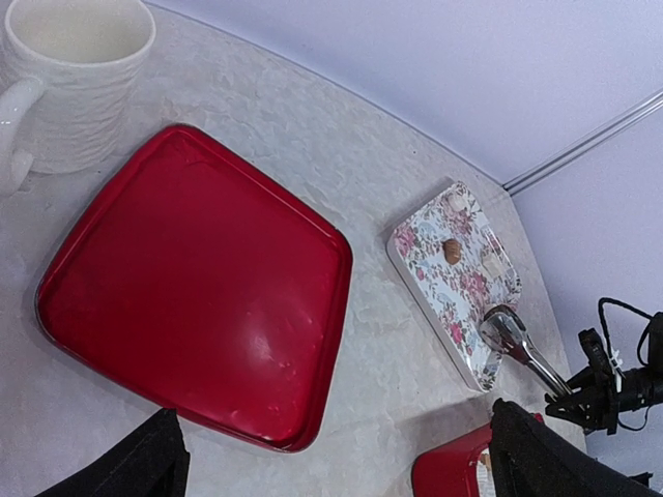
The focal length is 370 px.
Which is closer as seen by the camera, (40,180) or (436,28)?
(40,180)

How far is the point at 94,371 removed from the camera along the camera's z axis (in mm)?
154

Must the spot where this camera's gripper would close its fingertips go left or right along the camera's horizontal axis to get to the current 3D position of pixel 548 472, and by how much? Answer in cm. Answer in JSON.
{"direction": "right", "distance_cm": 4.7}

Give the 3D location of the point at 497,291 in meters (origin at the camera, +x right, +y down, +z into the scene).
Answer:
(0.251, 0.064, 0.517)

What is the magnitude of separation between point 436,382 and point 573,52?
0.600 m

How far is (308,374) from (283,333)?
0.033 metres

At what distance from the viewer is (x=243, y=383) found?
0.210 meters

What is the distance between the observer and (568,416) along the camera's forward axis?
38.7cm

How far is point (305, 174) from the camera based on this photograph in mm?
336

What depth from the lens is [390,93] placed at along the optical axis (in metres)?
0.540

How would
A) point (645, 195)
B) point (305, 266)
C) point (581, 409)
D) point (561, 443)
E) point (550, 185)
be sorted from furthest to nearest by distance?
1. point (550, 185)
2. point (645, 195)
3. point (581, 409)
4. point (305, 266)
5. point (561, 443)

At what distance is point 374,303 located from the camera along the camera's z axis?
32.2cm

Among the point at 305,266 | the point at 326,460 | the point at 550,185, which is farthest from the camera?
the point at 550,185

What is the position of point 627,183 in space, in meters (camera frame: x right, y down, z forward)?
(0.703, -0.156, 0.666)

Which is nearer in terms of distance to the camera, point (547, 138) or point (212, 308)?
point (212, 308)

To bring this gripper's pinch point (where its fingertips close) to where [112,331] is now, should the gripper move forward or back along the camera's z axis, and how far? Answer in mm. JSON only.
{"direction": "forward", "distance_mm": 75}

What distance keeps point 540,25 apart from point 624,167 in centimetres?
47.5

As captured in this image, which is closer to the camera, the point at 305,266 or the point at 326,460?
the point at 326,460

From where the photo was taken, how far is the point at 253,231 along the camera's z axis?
0.265m

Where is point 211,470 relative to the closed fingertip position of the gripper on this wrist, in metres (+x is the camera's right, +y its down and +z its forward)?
(-0.069, 0.073, 0.077)

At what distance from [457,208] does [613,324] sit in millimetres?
516

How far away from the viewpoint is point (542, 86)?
56.3 cm

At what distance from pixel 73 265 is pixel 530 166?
3.065 feet

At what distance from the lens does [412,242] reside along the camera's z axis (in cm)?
40.6

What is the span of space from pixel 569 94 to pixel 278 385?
0.745 metres

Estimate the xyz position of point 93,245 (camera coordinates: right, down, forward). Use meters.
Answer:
(-0.137, -0.002, 0.180)

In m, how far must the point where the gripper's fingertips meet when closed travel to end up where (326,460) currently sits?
0.157
